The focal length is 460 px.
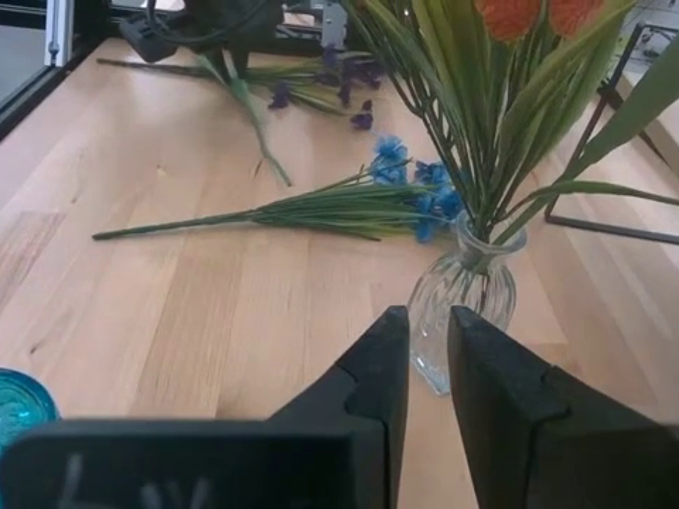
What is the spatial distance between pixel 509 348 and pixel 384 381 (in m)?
0.025

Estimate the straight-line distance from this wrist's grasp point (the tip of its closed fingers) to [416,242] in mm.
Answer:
280

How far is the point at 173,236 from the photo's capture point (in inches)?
14.41

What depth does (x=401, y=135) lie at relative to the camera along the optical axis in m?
0.515

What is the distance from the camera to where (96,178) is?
0.412 m

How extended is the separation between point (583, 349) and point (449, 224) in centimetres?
14.2

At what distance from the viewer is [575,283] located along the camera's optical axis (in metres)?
0.363

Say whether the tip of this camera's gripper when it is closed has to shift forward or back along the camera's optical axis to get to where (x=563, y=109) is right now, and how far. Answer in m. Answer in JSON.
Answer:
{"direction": "forward", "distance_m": 0.039}

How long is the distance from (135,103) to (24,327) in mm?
297

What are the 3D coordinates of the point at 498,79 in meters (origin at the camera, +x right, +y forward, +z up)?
(0.053, 0.148, 0.058)

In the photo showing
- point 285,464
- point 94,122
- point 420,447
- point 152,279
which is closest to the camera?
point 285,464

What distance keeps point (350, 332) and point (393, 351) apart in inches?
9.28

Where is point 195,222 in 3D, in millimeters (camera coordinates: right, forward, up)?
(-113, 376, 25)

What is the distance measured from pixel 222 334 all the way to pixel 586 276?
0.959 ft

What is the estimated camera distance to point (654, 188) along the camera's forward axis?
47.9 cm

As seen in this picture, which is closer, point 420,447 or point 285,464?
point 285,464

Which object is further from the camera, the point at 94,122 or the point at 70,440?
the point at 94,122

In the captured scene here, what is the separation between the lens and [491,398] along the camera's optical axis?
2.78 inches

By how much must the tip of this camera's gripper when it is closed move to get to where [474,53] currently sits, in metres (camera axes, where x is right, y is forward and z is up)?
(0.024, 0.038, 0.084)

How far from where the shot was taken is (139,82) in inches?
21.61

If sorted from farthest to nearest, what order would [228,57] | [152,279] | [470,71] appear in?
[228,57]
[152,279]
[470,71]

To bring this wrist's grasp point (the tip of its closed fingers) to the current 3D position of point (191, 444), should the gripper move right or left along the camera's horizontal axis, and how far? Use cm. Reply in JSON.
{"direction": "left", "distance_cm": 3.1}

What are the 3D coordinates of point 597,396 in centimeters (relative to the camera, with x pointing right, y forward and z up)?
(3.7, 6.2, -2.0)

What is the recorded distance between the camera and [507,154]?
16.4 centimetres

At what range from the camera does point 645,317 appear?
34.1 cm

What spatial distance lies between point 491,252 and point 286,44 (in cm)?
53.4
